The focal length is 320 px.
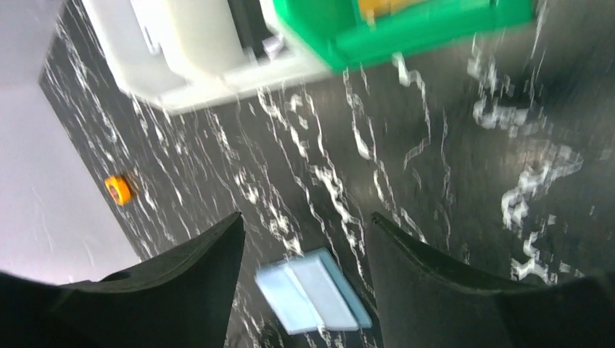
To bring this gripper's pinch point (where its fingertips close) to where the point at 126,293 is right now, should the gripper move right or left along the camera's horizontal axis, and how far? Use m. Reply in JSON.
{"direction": "left", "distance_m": 0.029}

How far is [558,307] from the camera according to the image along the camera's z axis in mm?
39

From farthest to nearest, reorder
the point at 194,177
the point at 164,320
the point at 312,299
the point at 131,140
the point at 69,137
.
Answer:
the point at 69,137 → the point at 131,140 → the point at 194,177 → the point at 312,299 → the point at 164,320

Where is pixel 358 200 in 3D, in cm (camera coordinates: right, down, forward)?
(4.9, 2.3, 30.7)

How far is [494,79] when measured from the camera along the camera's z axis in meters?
0.201

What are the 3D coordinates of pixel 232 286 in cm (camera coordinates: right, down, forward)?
(-3.0, 4.4, 12.6)

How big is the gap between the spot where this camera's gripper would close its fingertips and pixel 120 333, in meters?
0.099

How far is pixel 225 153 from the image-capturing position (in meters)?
0.404

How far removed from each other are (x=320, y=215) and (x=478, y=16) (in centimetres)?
23.7

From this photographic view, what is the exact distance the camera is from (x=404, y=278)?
3.54 inches

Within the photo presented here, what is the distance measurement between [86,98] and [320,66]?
1.910 feet

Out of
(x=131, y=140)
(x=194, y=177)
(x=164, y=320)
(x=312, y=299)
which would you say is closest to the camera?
(x=164, y=320)

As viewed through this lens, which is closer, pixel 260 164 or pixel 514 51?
pixel 514 51

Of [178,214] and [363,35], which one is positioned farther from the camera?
[178,214]

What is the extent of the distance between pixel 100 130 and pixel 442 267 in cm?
71.6

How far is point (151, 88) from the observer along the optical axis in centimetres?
35.5

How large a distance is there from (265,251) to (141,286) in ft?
1.281

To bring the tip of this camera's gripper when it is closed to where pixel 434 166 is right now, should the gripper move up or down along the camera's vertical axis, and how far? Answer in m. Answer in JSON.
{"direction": "up", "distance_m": 0.028}

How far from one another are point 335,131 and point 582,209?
0.615 feet

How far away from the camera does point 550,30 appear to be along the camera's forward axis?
17.6 cm

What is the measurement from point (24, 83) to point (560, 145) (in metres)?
0.963

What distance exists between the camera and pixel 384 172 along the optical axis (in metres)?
0.278

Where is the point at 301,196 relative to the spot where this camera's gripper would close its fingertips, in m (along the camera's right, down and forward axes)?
(-0.006, 0.002, 0.204)

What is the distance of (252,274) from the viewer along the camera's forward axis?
1.603ft

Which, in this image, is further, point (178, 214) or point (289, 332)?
point (178, 214)

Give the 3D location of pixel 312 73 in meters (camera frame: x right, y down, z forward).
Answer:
(0.003, -0.080, 0.242)

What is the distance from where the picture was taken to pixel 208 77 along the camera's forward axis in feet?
0.931
